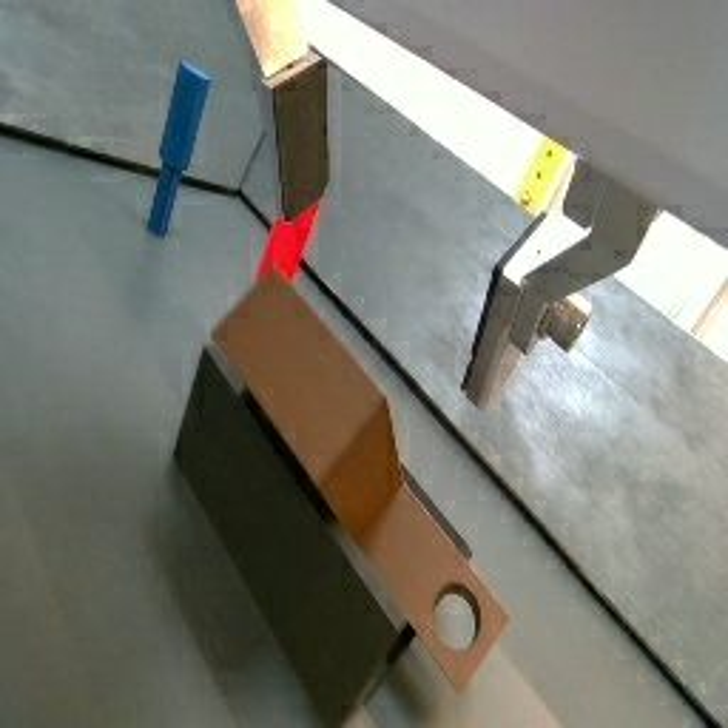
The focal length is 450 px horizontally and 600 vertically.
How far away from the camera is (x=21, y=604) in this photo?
141 mm

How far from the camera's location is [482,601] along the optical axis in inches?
7.02

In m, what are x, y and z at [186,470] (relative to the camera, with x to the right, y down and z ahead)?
(-0.079, 0.036, 0.208)

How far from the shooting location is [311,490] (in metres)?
0.167

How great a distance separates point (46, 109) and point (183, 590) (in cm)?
34.0

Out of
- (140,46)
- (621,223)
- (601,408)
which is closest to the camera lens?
(621,223)

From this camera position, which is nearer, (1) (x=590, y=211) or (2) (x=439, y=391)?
(1) (x=590, y=211)

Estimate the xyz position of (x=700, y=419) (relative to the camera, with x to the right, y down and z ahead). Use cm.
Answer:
(27.9, 3.2, 35.6)

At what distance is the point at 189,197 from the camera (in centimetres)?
44.5

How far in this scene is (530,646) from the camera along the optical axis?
9.84 inches

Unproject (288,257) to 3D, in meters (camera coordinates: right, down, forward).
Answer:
(-0.040, -0.050, 0.269)

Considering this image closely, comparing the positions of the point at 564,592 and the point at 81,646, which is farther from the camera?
the point at 564,592

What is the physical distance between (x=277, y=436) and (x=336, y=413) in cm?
4.8

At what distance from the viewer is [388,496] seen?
193 millimetres

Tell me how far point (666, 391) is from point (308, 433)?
358mm

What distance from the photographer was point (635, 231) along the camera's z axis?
84 mm

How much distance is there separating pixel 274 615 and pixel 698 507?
12.91 inches

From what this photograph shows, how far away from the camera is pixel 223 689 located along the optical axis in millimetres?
155

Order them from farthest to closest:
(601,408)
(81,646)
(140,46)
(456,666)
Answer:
(140,46) > (601,408) > (456,666) > (81,646)

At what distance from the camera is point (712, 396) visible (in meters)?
0.362

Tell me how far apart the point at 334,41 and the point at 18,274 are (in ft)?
2.654

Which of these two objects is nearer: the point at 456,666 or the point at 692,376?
the point at 456,666

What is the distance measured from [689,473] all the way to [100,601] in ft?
1.294
